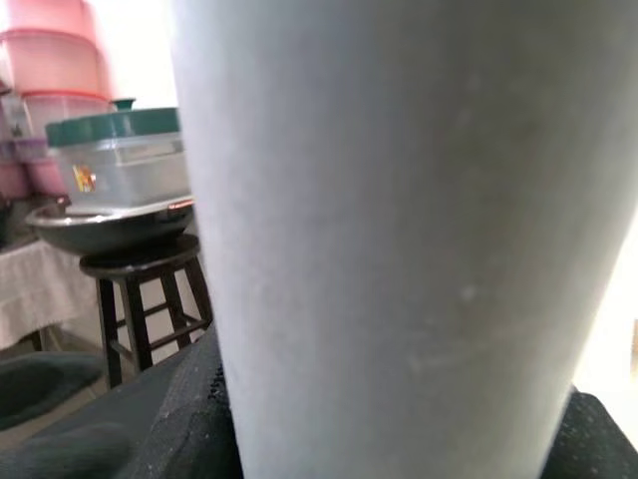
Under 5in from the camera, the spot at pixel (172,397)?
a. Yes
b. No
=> a
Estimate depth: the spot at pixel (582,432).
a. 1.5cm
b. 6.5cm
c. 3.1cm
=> b
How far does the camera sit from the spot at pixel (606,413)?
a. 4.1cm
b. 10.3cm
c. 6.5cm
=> c
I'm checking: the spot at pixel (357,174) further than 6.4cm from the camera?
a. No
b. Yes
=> a
